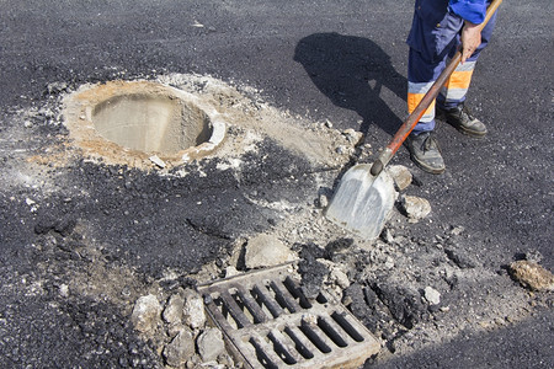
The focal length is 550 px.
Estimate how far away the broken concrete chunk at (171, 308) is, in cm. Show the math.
Edge pixels: (175, 294), (171, 324)
Real span ≈ 15.0 cm
Span in the image = √((175 − 171)² + (324 − 294)²) = 30 px
Distance = focal length × real span ÷ span in the image = 550 × 15.0 ÷ 30 = 275.0 cm
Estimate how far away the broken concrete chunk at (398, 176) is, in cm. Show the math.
Edge pixels: (391, 164), (403, 190)
Real span ≈ 19.2 cm
Span in the image = √((403 − 391)² + (190 − 164)²) = 29 px
Distance = focal length × real span ÷ span in the image = 550 × 19.2 ÷ 29 = 364.1 cm
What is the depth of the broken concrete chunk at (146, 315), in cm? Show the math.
Edge pixels: (146, 295), (146, 332)
Real span ≈ 17.8 cm
Span in the image = 332 − 295 = 37 px
Distance = focal length × real span ÷ span in the image = 550 × 17.8 ÷ 37 = 264.6 cm
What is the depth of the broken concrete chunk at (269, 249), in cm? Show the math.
Edge pixels: (244, 262), (295, 255)
Real span ≈ 28.7 cm
Span in the image = √((295 − 244)² + (262 − 255)²) = 51 px
Distance = focal length × real span ÷ span in the image = 550 × 28.7 ÷ 51 = 309.5 cm
